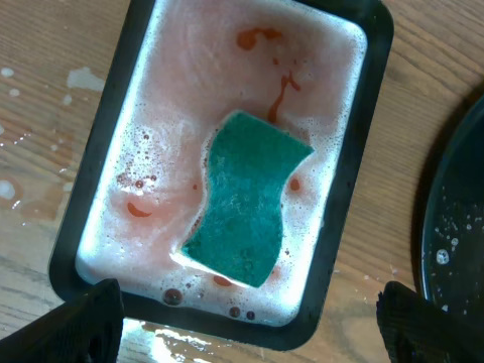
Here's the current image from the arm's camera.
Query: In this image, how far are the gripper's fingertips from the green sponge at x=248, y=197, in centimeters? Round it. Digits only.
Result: 15
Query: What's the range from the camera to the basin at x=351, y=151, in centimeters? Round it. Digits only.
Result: 27
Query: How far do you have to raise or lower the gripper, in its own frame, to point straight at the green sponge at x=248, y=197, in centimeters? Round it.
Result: down 5
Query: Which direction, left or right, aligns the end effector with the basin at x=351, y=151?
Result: right
